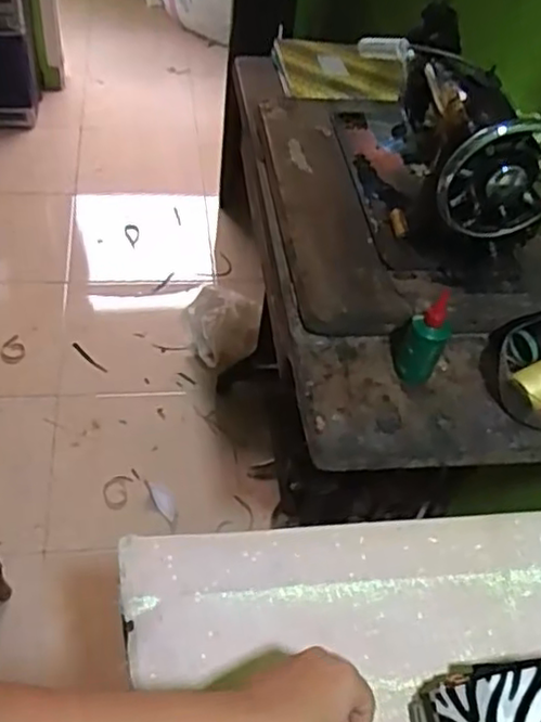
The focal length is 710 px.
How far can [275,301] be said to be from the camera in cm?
89.2

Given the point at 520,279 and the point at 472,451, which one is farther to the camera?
the point at 520,279

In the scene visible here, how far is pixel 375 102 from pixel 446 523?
74.9cm

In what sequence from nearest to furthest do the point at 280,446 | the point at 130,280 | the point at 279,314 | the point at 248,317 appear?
the point at 279,314 < the point at 280,446 < the point at 248,317 < the point at 130,280

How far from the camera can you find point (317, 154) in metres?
1.03

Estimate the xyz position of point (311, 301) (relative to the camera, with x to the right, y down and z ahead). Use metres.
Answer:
(0.047, -0.069, 0.833)

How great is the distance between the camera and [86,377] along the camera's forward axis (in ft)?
5.66

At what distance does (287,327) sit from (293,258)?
0.319 ft

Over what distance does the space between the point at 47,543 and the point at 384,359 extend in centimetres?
90.5

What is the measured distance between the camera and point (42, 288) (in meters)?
1.91

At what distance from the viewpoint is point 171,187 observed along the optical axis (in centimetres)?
246.1

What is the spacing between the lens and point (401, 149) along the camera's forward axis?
107.3 cm

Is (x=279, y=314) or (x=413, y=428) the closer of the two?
(x=413, y=428)

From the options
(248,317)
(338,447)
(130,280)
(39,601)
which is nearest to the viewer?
(338,447)

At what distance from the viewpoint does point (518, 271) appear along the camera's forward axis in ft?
2.92

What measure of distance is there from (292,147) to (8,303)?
1113 millimetres

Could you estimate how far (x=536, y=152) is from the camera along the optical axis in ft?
2.45

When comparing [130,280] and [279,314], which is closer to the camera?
[279,314]

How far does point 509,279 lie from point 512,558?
0.38 metres

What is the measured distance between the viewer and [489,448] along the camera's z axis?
75.0 centimetres

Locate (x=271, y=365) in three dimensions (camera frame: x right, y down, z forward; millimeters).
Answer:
(1, 12, 1639)

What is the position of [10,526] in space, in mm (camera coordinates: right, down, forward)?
(-532, 338, 1418)

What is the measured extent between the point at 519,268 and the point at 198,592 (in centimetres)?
56.8
